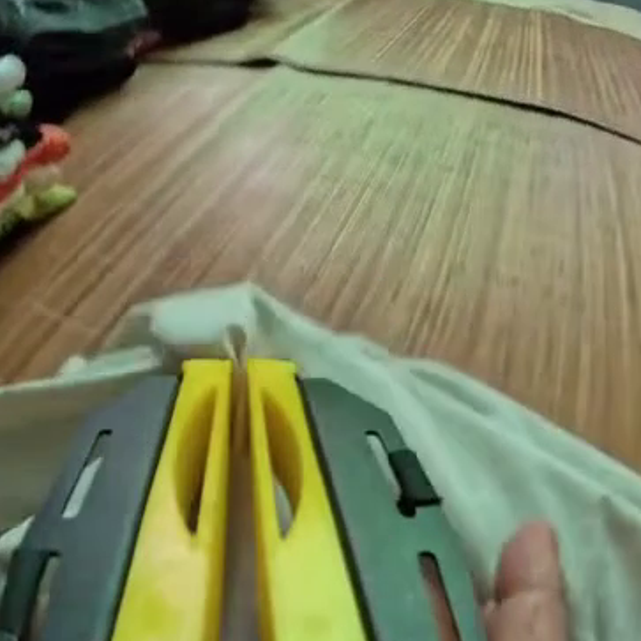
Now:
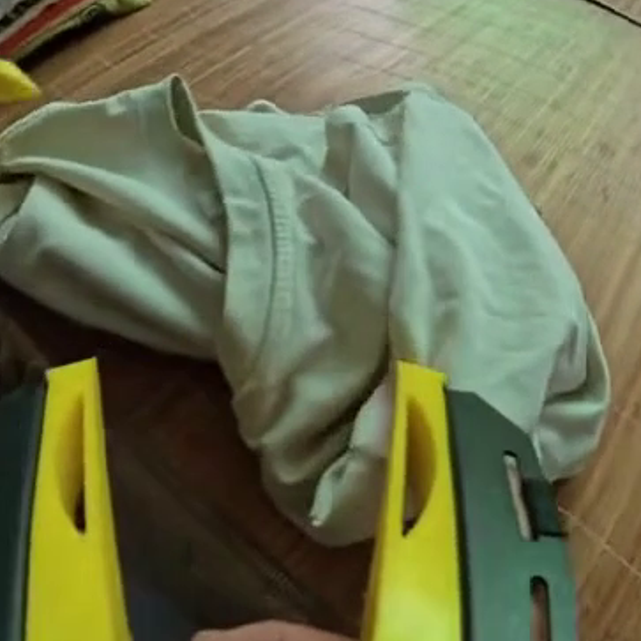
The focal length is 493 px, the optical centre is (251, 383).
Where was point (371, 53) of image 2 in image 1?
[415, 265]
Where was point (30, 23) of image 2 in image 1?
out of view
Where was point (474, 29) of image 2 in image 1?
[499, 196]
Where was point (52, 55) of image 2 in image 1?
out of view
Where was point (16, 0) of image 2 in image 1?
out of view
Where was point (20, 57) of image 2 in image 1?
out of view
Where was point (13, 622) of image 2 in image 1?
on the gripper
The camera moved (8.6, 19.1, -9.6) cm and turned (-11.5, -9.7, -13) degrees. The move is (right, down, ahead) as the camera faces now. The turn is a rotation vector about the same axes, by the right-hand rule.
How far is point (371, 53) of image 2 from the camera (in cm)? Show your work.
Same point in image 1: (415, 265)
Lens distortion: too large to triangulate
Depth by eye ≈ 39.2 cm
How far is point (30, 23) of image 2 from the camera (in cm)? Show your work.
Same point in image 1: out of view, so can't triangulate
Depth by eye ≈ 45.3 cm
